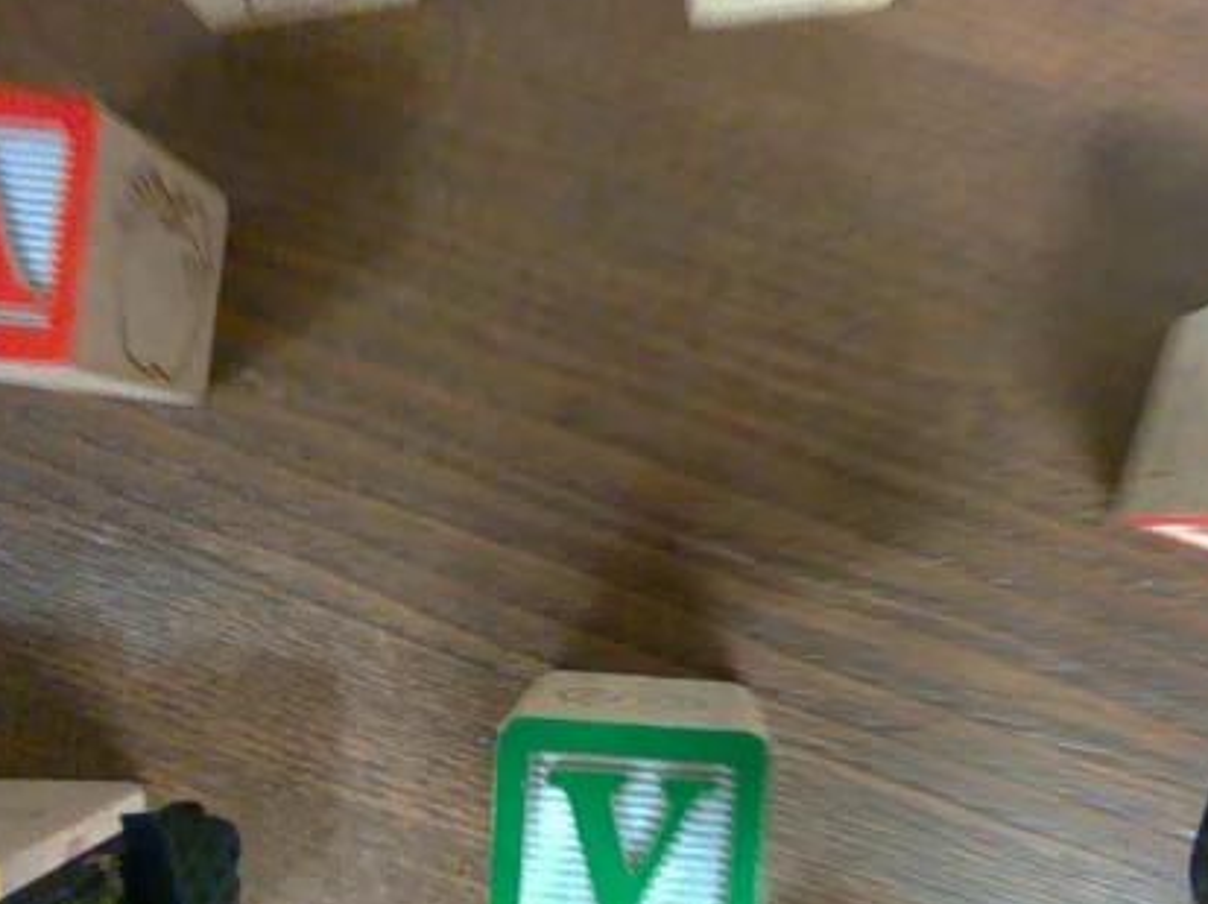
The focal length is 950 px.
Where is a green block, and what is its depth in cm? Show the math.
Location: (630, 826)
Endpoints: (492, 829), (764, 843)
Size in the image = sqrt((764 - 492)^2 + (843 - 829)^2) = 272 px
Actual size ≈ 3.0 cm
Depth = focal length * actual size / size in the image = 950 * 3.0 / 272 = 10.5 cm
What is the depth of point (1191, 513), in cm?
11.5
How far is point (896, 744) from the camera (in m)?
0.14
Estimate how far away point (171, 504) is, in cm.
13.6
